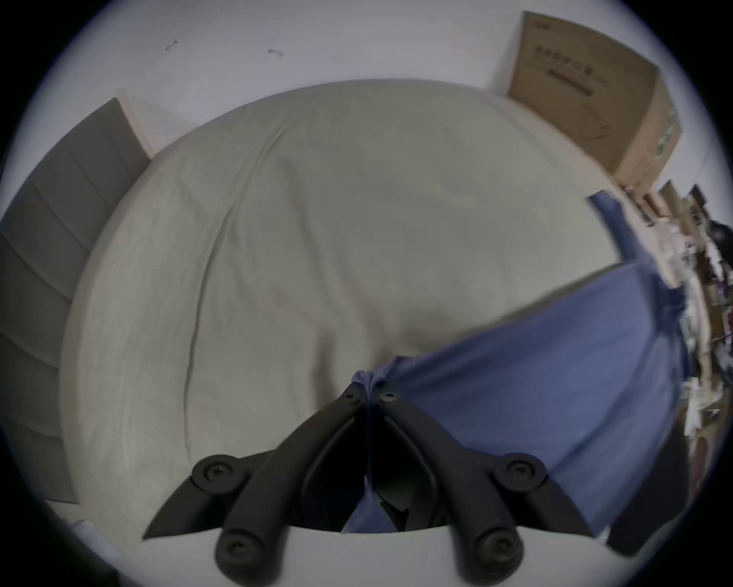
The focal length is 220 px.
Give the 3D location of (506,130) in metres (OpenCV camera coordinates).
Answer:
(0.290, -0.339, 0.301)

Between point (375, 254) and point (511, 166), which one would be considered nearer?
point (375, 254)

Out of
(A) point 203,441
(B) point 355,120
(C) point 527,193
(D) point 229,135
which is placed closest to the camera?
(A) point 203,441

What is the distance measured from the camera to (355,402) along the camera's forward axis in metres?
0.086

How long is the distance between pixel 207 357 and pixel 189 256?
0.365 ft

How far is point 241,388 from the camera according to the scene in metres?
0.120

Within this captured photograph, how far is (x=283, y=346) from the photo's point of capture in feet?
0.433

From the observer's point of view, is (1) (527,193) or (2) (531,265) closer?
(2) (531,265)

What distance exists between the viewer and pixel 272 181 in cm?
20.8

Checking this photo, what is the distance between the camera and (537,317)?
133mm

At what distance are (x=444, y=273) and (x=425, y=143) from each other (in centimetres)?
20.7

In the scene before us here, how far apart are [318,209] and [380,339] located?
0.413ft

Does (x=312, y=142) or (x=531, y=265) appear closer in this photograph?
(x=531, y=265)

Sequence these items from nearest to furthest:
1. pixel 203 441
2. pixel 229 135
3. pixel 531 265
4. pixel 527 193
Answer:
pixel 203 441
pixel 531 265
pixel 527 193
pixel 229 135

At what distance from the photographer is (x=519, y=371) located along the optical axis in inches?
4.80

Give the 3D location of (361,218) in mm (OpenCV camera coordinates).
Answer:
(-5, -64, 176)

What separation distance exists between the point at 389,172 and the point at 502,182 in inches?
5.46

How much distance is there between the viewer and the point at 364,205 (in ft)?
0.599

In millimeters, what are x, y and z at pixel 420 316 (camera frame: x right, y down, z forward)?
(35, 14, 138)

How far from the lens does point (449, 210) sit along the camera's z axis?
0.179 metres

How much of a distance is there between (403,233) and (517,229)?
0.385 ft

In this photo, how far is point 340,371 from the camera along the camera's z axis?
125 mm

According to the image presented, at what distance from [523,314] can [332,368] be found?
0.142 m
